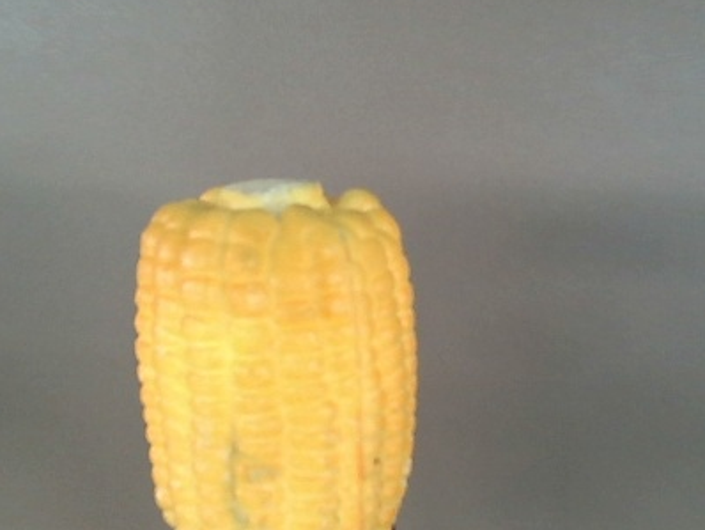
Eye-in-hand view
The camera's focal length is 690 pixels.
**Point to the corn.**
<277, 378>

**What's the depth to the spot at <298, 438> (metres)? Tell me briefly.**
Looks like 0.113 meters.

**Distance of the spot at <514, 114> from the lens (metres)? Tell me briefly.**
Looks like 0.283 meters.

